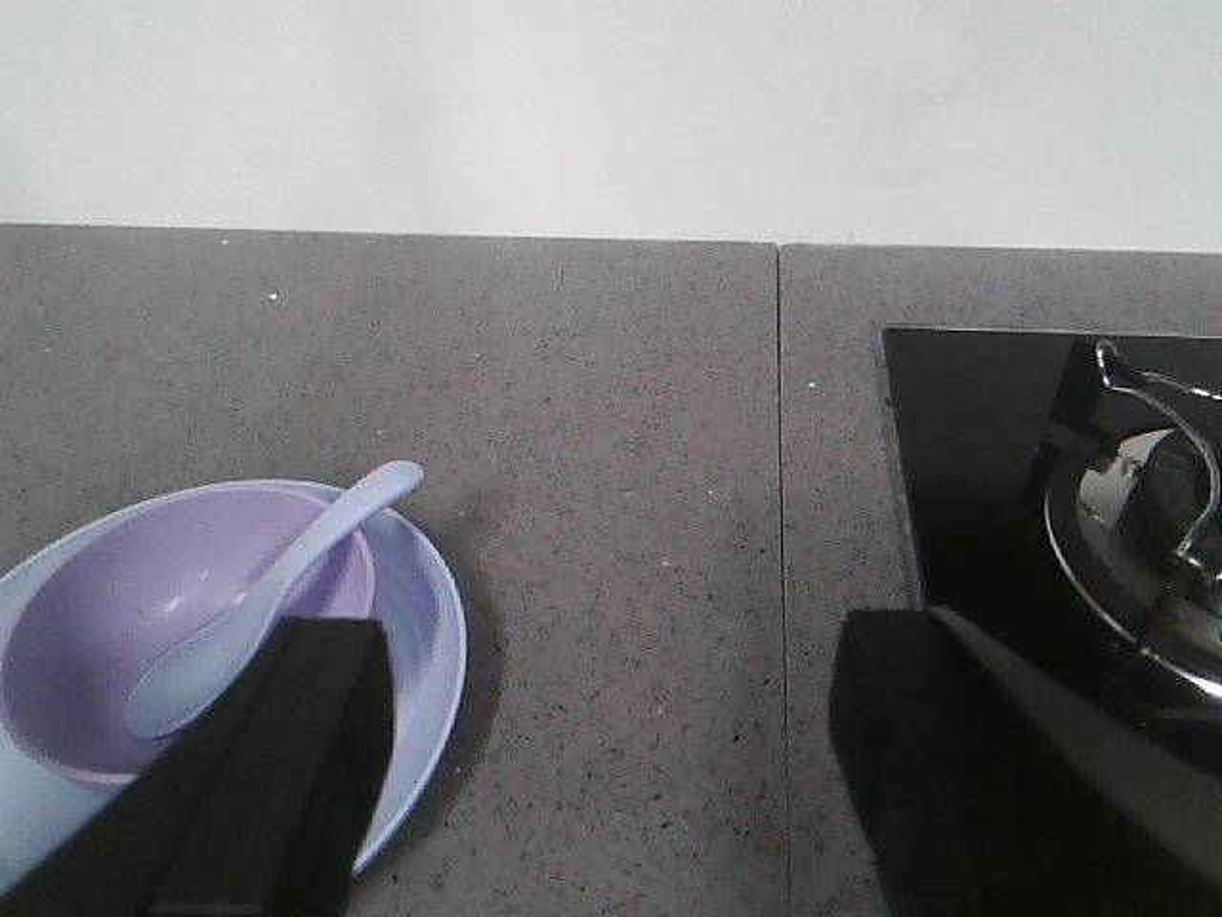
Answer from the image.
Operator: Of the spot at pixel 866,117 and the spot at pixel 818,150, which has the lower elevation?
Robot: spot at pixel 818,150
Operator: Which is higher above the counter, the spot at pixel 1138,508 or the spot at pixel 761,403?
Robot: spot at pixel 1138,508
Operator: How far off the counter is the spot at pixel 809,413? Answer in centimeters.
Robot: 0.0
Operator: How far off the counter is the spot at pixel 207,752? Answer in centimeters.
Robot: 26.5
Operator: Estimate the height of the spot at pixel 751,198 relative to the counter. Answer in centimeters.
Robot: 3.2
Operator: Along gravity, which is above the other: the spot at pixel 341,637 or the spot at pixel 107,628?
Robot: spot at pixel 341,637
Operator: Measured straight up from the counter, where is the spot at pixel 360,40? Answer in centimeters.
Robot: 13.6
